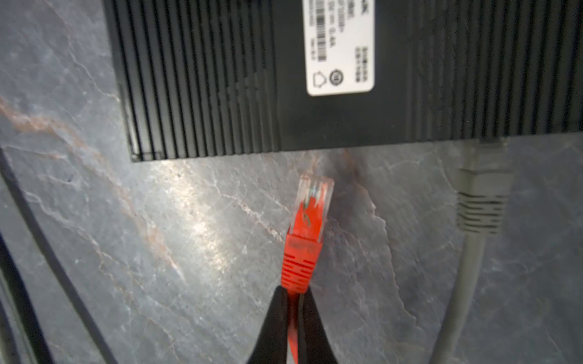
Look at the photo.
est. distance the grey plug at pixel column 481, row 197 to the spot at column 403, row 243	3.5 centimetres.
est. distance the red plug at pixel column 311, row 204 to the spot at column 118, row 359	14.6 centimetres.
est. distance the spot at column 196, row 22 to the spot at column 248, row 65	1.9 centimetres.
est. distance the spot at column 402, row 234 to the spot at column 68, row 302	18.0 centimetres.
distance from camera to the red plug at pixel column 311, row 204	7.8 centimetres.
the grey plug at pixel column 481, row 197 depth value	8.8 centimetres.
